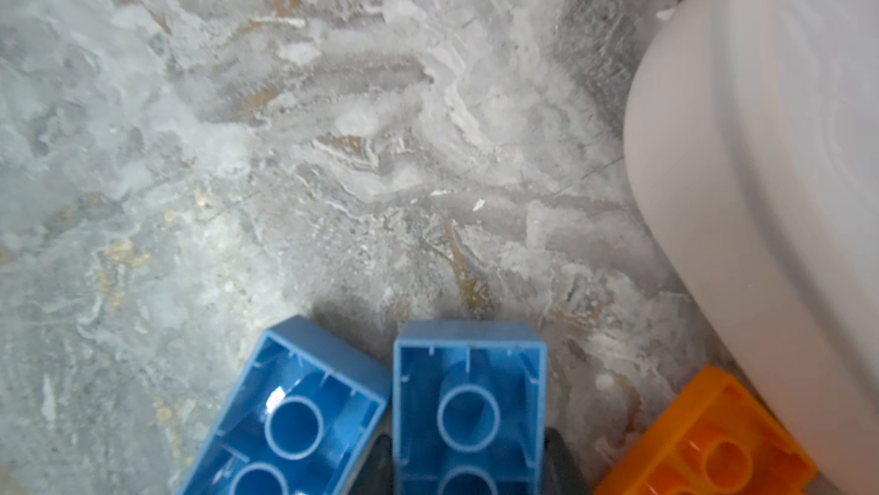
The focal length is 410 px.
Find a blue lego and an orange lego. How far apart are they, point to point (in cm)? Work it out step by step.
Blue lego: at (468, 368), depth ≈ 8.7 cm
Orange lego: at (715, 472), depth ≈ 10.8 cm
Offset in the image plane ≈ 7.4 cm
Depth offset = 10.8 - 8.7 = 2.1 cm
Distance = √(offset in the image plane² + depth offset²) = √(7.4² + 2.1²) = 7.7 cm
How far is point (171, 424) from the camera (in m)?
0.11
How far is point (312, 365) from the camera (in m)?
0.10
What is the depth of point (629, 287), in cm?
11.7
